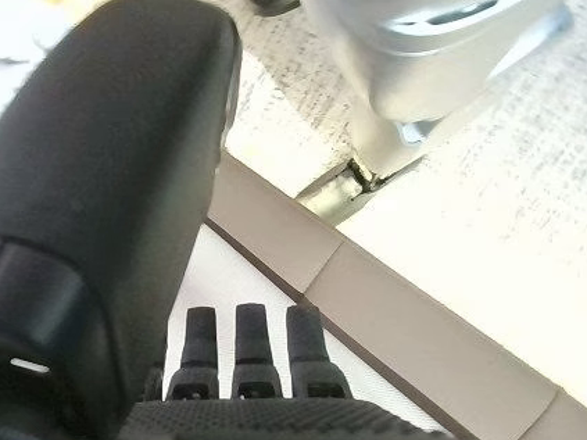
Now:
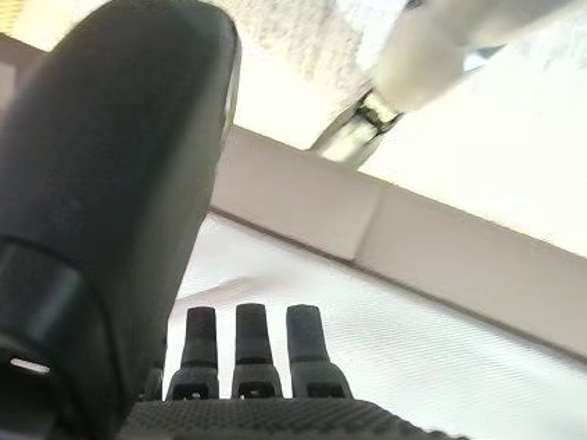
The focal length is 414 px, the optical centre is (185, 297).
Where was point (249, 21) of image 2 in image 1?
[274, 57]
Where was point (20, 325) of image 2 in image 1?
on the gripper
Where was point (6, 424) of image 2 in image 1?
on the gripper
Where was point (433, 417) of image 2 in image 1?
out of view
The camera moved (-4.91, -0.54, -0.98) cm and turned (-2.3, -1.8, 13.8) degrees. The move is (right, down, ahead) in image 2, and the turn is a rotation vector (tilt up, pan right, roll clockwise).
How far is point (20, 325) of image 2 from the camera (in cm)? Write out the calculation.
Same point in image 1: it moves with the camera, so can't triangulate
Depth ~ 5.0 cm
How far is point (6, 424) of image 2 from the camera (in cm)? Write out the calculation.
Same point in image 1: it moves with the camera, so can't triangulate
Depth ~ 5.3 cm
